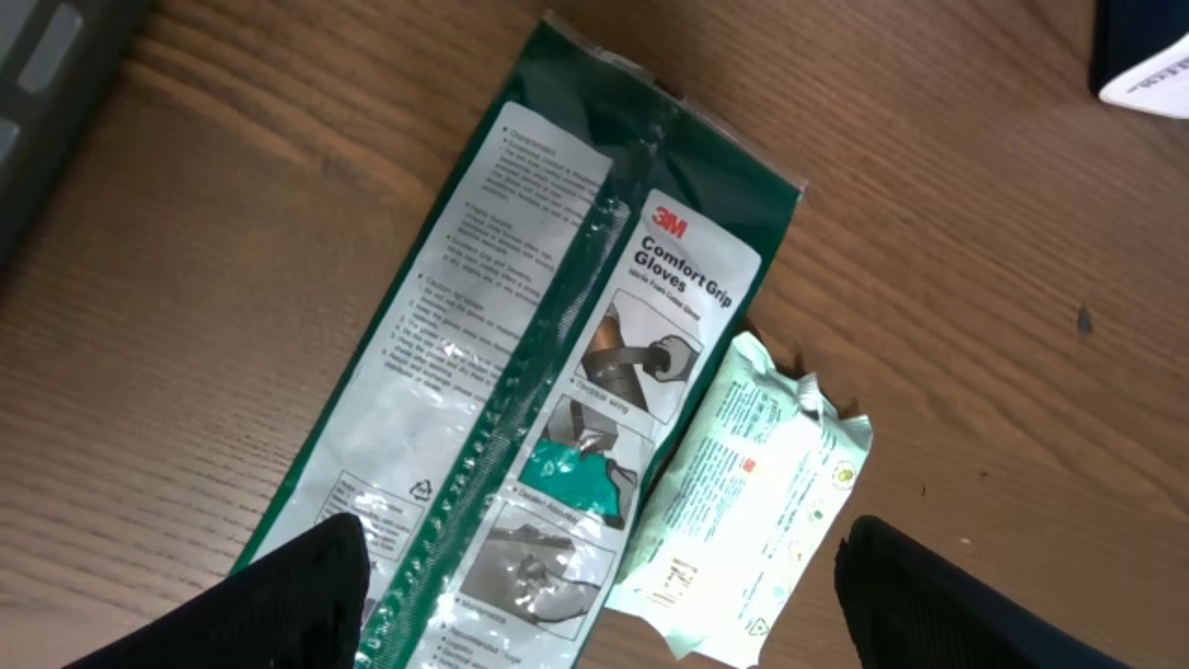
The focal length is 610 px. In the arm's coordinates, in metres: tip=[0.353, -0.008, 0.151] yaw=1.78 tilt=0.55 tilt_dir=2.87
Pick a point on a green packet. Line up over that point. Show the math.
Green packet: pixel (526, 378)
Going straight down, the gripper lands at: (493, 428)
Gap right in the image ≈ 0.012 m
Gap up in the image ≈ 0.020 m
Image right, in the arm's axes = (cos(yaw), sin(yaw)) = (cos(1.78), sin(1.78)) = (-0.208, 0.978)
Image up, in the arm's axes = (-sin(yaw), cos(yaw)) = (-0.978, -0.208)
Move = gap right * image right + gap up * image up = 0.012 * (-0.208, 0.978) + 0.020 * (-0.978, -0.208) = (-0.022, 0.008) m
Target = tip + move = (0.353, -0.008) + (-0.022, 0.008) = (0.331, 0.000) m
Distance to move = sqrt((-0.022)^2 + 0.008^2) = 0.023 m
Lined up to begin with (within 0.02 m)? 0.023 >= 0.02, so no
